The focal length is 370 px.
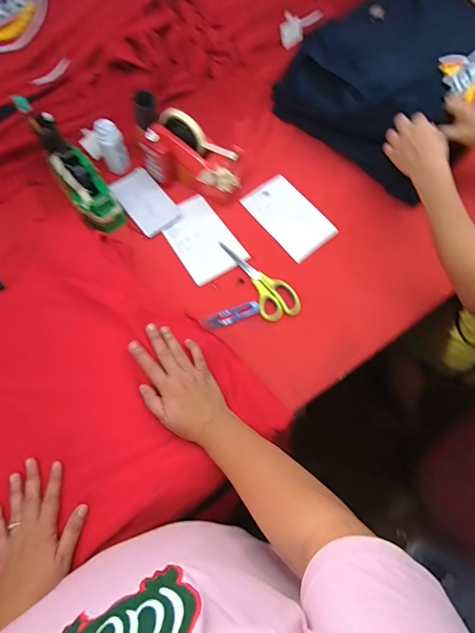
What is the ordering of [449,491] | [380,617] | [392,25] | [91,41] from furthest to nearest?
[449,491]
[392,25]
[91,41]
[380,617]

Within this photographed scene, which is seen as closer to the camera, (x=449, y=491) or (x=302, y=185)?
(x=302, y=185)

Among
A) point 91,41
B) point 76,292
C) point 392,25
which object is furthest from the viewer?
point 392,25

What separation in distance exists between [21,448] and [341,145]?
0.797 m

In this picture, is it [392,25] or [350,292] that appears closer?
[350,292]

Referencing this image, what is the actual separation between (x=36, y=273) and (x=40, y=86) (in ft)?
1.178

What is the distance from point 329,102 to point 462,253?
40.4 centimetres

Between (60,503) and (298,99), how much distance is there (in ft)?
2.781

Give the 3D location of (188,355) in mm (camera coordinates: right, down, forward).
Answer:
(-75, 59, 566)

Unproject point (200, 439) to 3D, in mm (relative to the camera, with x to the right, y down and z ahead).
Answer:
(-51, 171, 518)

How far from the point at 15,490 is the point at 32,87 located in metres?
0.677

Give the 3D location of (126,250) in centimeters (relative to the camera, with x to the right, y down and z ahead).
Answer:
(-19.7, -11.8, 66.5)

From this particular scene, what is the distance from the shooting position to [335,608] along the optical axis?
9.28 inches

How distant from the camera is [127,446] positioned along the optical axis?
530mm

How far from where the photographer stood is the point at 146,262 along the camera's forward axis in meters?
0.671

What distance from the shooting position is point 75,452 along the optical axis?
540mm

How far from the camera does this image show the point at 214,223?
2.352 ft

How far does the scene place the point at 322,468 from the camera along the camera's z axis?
128.4 cm

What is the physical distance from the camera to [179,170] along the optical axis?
70.0 centimetres

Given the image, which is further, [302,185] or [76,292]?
[302,185]

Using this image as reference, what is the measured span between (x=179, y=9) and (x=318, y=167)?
1.338ft

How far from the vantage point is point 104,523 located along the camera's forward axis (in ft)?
1.658

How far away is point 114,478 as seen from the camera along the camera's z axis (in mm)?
519
